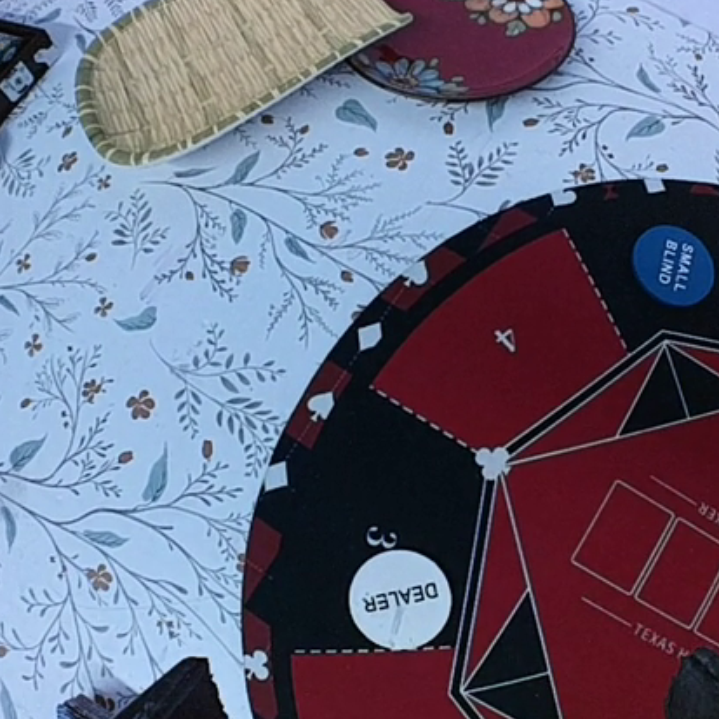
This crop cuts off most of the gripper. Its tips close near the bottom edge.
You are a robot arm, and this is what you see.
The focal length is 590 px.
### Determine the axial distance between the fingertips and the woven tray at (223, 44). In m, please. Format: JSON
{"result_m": 0.351}

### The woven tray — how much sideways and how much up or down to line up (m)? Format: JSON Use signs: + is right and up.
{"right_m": -0.147, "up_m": 0.156}

